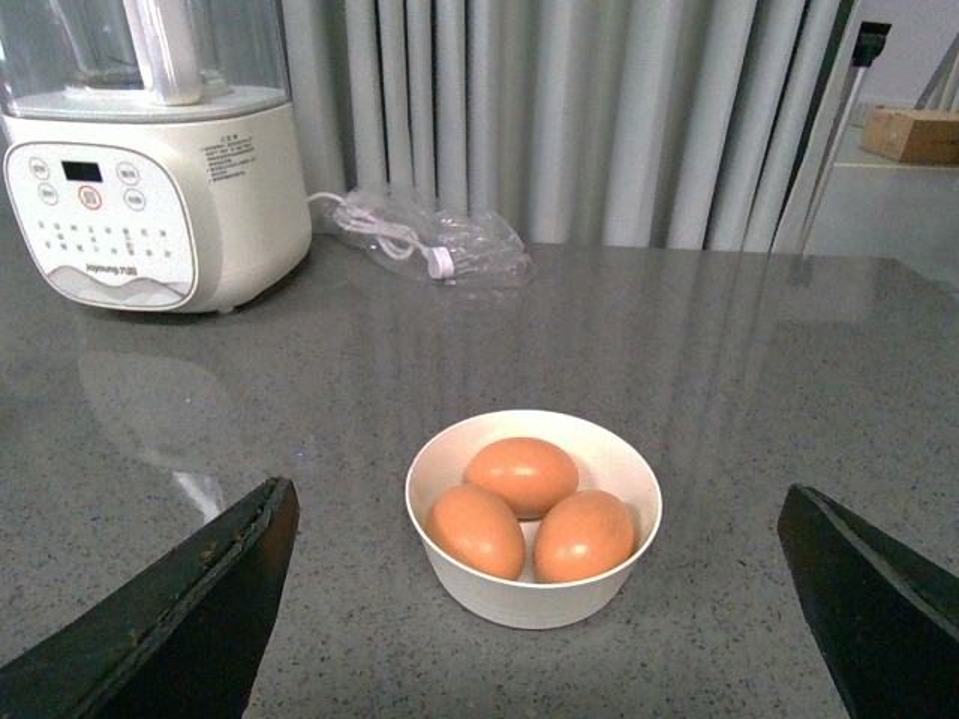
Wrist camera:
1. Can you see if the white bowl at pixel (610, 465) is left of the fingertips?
nope
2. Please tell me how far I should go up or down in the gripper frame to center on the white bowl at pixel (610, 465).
Down: 13 cm.
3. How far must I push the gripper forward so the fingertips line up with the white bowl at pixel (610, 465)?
Approximately 17 cm.
